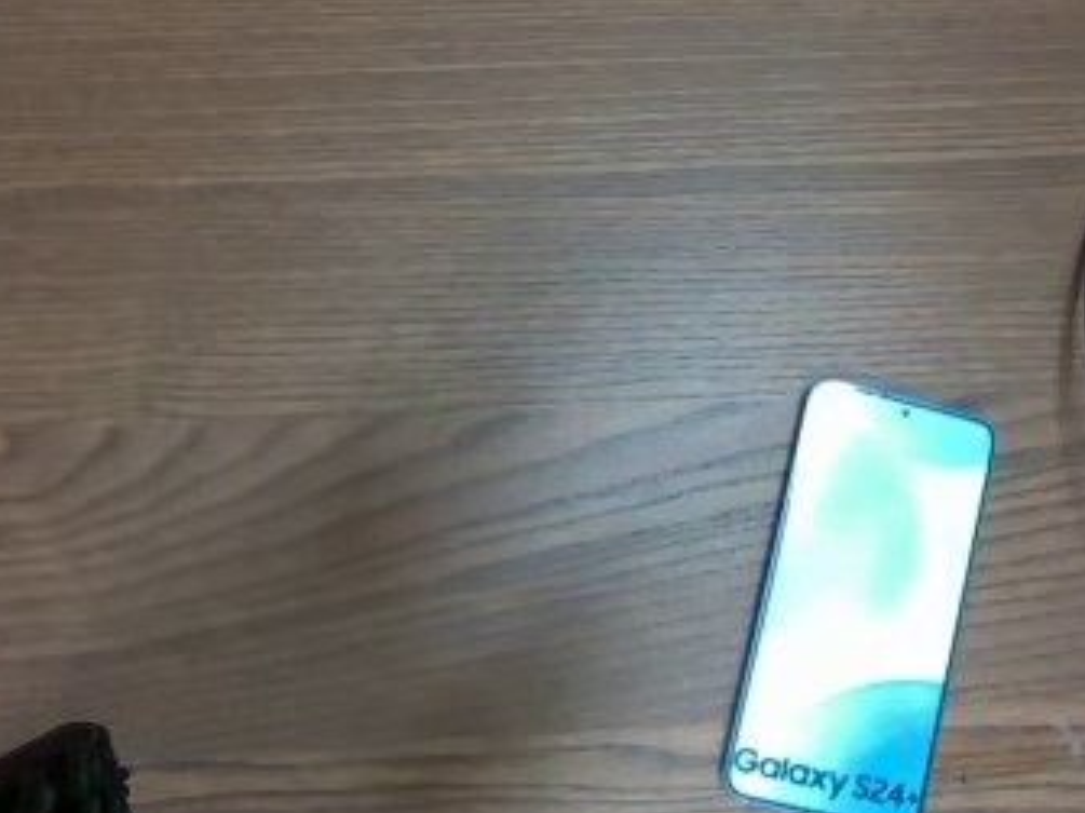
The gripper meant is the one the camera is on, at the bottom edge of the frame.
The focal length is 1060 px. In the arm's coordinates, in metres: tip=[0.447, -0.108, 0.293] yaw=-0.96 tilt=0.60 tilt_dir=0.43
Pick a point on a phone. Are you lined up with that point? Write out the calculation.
Phone: pixel (843, 681)
Spot straight below the gripper: (532, 605)
Offset right in the image ~ 0.115 m
Offset up in the image ~ -0.026 m
Image right, in the arm's axes = (cos(yaw), sin(yaw)) = (cos(-0.96), sin(-0.96)) = (0.574, -0.819)
Image up, in the arm's axes = (-sin(yaw), cos(yaw)) = (0.819, 0.574)
Move = offset right * image right + offset up * image up = 0.115 * (0.574, -0.819) + (-0.026) * (0.819, 0.574) = (0.045, -0.109) m
Goal = tip + move = (0.447, -0.108) + (0.045, -0.109) = (0.492, -0.217) m
Length of the move = sqrt(0.045**2 + (-0.109)**2) = 0.118 m
Lined up (within 0.02 m)? 0.118 >= 0.02, so no
